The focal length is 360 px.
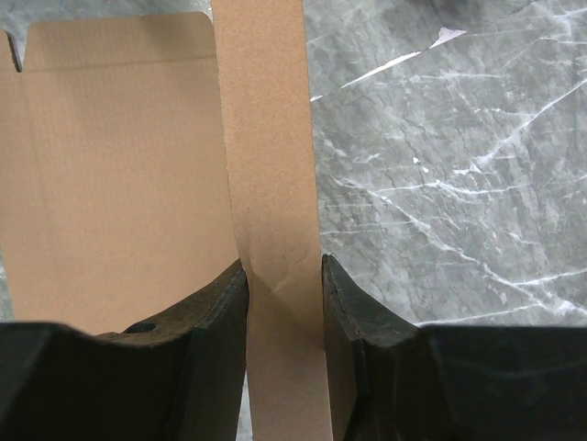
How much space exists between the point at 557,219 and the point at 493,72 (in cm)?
12.5

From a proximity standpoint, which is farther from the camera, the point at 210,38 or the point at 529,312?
the point at 529,312

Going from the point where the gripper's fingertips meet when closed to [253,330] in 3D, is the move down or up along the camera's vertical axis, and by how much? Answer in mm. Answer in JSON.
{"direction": "down", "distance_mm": 20}

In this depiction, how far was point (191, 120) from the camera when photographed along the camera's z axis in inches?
9.48

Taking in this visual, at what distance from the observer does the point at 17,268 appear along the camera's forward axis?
0.24m

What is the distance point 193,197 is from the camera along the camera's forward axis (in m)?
0.25

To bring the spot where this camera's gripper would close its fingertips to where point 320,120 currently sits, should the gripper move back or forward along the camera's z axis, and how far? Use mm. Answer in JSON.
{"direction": "forward", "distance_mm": 102}

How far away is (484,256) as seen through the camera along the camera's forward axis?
278mm

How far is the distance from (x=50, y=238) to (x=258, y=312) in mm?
189

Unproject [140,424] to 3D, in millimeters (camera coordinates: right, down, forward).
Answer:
(-22, 29, 49)

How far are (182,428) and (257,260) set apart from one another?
0.06 m

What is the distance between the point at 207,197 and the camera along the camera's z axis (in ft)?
0.81

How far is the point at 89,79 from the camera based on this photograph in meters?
0.23

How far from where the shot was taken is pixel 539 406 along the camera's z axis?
0.03 m

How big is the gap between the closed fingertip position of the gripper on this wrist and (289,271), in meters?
0.02

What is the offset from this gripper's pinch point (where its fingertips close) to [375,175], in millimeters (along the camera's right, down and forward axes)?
(60, -50, 111)

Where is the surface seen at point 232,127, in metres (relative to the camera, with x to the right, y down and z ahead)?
(-0.022, -0.029, 0.116)

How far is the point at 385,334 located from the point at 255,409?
83 millimetres

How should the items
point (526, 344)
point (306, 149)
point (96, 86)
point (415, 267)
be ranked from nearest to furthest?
1. point (526, 344)
2. point (306, 149)
3. point (96, 86)
4. point (415, 267)

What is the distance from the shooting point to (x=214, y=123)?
0.24m

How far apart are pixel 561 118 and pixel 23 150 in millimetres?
383

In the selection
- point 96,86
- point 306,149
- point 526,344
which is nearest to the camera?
point 526,344

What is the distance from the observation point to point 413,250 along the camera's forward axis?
10.64 inches

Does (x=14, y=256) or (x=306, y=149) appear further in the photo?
(x=14, y=256)

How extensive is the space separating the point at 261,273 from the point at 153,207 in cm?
15.0

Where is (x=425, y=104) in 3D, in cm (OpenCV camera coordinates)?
(9.0, -8.2, 25.9)
